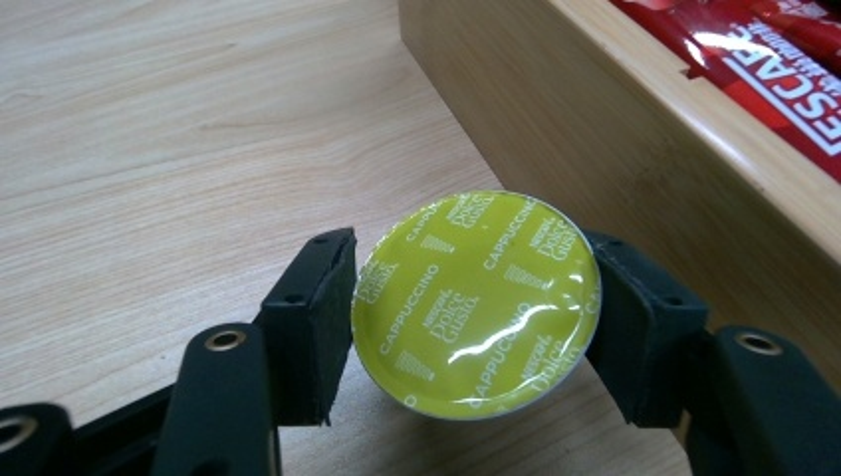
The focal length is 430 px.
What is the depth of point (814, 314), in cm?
7.1
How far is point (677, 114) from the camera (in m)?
0.083
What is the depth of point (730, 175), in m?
0.076
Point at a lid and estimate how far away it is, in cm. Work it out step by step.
Position in the image: (477, 298)
Edges: (358, 352), (593, 258)
Span in the image = √((593 − 358)² + (352 − 258)²) = 253 px
Real span ≈ 4.6 cm
Distance = focal length × real span / span in the image = 430 × 4.6 / 253 = 7.8 cm
